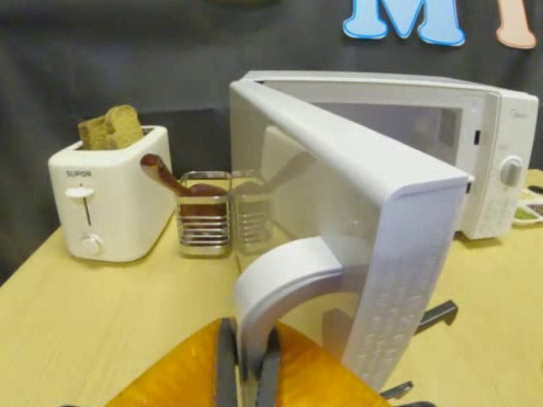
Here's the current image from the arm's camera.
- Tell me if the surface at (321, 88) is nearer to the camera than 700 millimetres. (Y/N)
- Y.
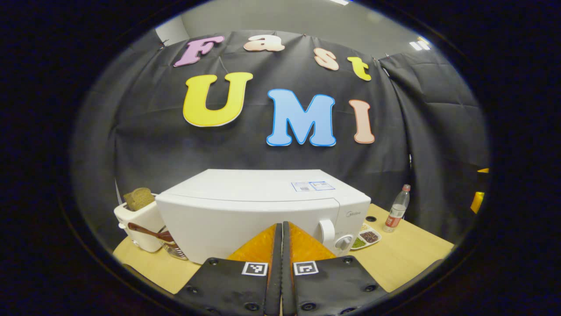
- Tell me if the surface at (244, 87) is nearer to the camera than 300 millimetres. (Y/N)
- N.
